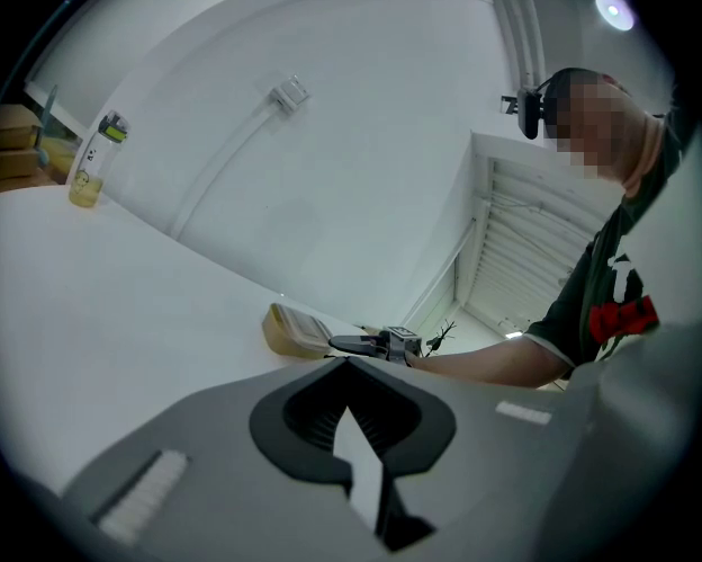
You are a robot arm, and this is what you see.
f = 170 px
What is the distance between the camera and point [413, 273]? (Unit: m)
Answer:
1.384 m
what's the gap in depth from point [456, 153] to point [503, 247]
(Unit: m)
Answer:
1.114 m
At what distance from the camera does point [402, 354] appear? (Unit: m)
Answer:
0.297 m
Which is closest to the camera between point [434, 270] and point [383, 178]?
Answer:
point [383, 178]
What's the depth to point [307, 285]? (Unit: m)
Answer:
0.721 m
